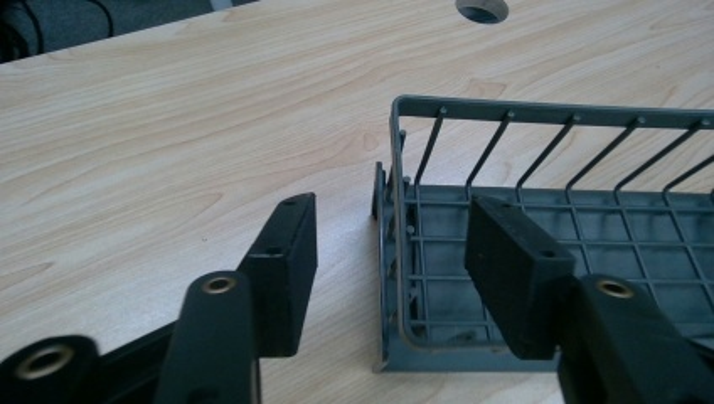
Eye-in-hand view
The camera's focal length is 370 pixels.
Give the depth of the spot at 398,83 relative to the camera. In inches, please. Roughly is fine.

about 11 inches

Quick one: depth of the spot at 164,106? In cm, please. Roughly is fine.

about 26 centimeters

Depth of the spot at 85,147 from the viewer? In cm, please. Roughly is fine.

about 24 centimeters

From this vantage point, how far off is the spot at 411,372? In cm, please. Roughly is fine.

about 19 centimeters

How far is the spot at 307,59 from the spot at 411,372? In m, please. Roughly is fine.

about 0.24 meters

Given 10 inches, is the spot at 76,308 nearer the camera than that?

yep

